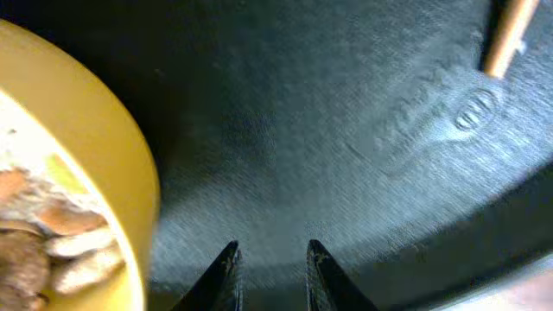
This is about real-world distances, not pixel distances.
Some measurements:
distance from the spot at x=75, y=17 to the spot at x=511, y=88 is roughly 0.15 m
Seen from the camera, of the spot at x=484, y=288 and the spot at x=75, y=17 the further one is the spot at x=484, y=288.
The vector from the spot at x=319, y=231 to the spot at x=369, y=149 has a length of 0.04 m.
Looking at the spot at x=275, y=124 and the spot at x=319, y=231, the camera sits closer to the spot at x=275, y=124.
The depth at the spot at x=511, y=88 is 0.10 m.
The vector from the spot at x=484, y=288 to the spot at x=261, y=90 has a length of 0.12 m.
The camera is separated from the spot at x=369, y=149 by 0.11 m.
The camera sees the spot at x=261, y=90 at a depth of 0.10 m.
